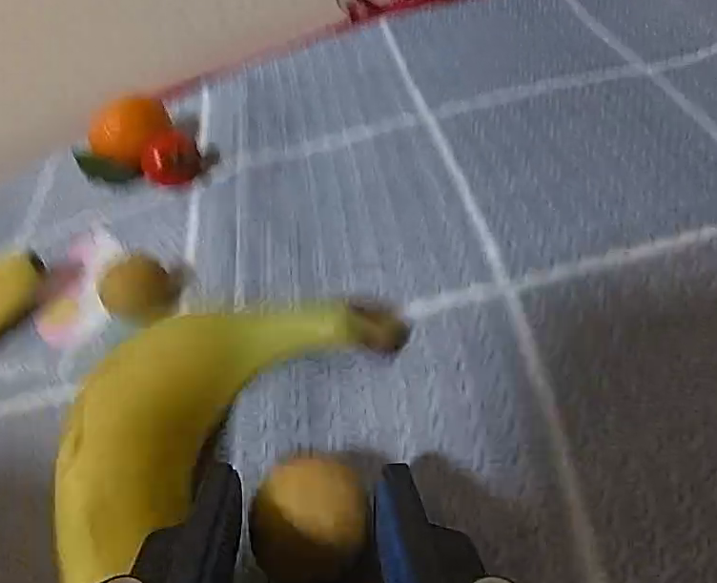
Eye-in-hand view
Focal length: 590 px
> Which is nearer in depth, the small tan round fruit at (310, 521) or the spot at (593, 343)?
The small tan round fruit at (310, 521) is in front.
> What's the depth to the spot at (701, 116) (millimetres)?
That's 202 millimetres.
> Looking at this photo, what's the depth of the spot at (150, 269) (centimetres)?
Maybe 19.3 centimetres.
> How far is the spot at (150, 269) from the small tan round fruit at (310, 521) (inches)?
They're about 4.6 inches apart.
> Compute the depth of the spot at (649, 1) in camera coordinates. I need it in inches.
Somewhere near 10.7 inches.
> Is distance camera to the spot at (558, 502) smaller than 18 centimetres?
yep
